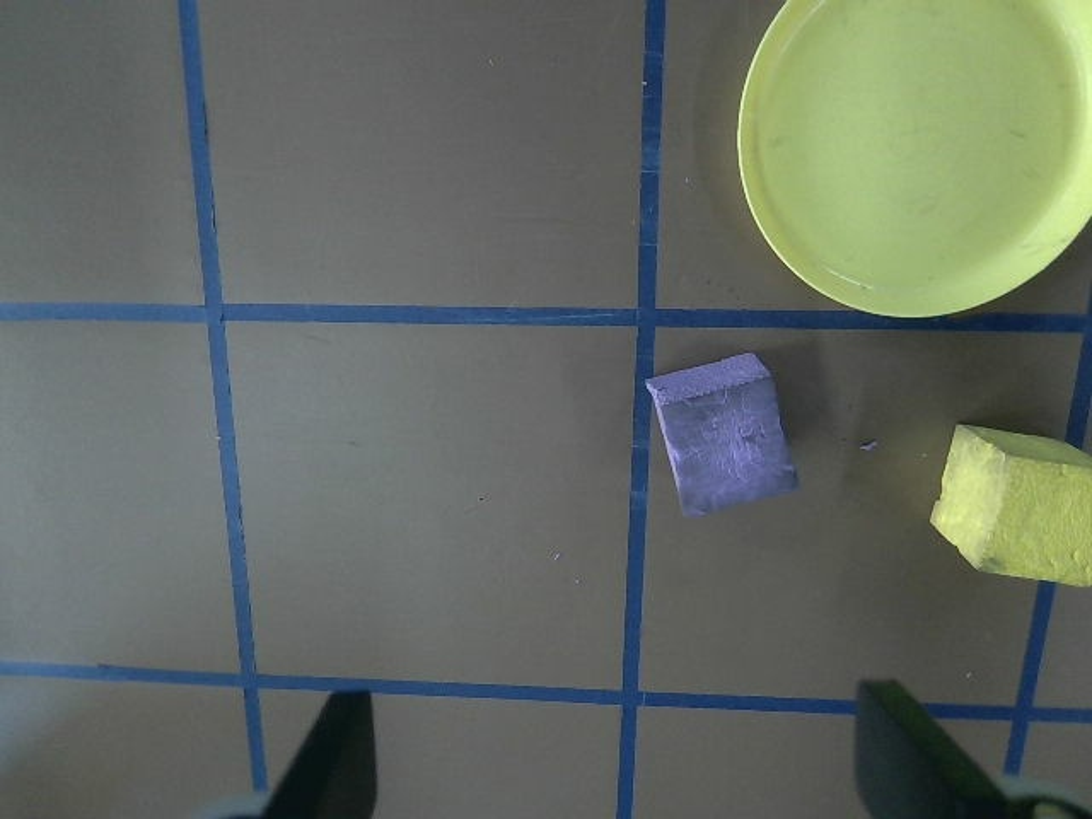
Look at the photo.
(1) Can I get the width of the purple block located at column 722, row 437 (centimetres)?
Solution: 6cm
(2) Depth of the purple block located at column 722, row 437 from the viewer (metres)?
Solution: 0.39m
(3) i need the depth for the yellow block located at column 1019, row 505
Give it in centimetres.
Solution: 39cm
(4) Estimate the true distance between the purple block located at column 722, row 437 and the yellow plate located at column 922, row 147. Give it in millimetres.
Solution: 180mm
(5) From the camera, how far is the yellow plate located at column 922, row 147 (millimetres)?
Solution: 400mm
